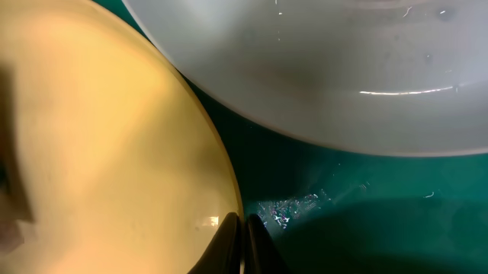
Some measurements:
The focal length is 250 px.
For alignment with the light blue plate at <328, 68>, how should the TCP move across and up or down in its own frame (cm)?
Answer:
Right by 3.0 centimetres, up by 5.7 centimetres
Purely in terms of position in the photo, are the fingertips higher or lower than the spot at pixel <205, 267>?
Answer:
Higher
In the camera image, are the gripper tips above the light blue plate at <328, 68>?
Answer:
No
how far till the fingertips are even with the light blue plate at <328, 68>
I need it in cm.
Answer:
1.7 centimetres
